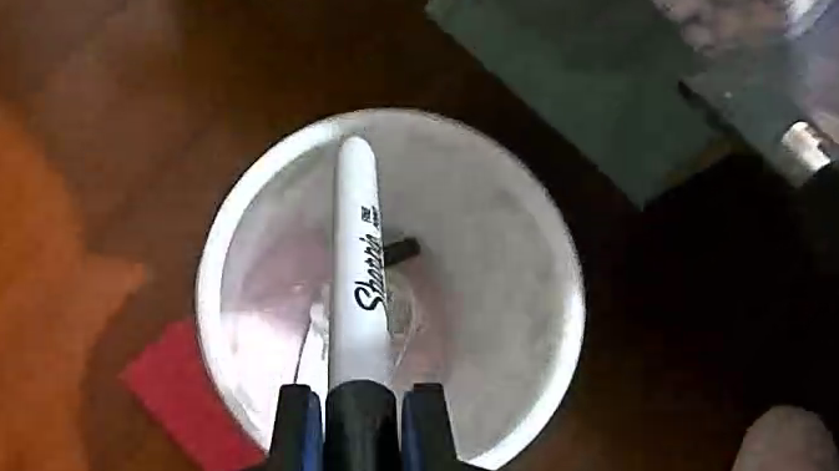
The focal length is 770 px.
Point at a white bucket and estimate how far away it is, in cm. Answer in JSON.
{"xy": [491, 294], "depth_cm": 42.5}
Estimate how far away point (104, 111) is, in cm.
53.2
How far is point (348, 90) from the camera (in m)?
0.569
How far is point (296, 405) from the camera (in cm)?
10.7
